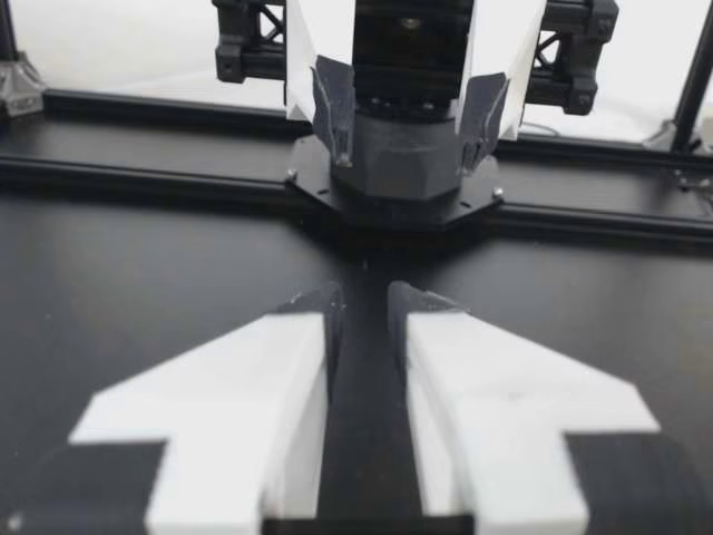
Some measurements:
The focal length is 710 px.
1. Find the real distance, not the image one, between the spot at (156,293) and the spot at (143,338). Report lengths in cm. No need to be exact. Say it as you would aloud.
five centimetres
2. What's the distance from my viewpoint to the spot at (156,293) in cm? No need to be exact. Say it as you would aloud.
fifty-two centimetres
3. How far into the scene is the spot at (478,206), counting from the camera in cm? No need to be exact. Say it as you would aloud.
sixty-one centimetres
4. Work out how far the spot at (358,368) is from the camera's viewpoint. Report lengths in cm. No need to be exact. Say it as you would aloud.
forty-seven centimetres
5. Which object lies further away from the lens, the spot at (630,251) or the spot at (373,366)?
the spot at (630,251)
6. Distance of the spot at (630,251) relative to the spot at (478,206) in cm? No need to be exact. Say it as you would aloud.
fourteen centimetres
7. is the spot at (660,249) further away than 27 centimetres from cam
yes
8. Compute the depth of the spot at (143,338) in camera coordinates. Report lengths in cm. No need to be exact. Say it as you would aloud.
forty-eight centimetres
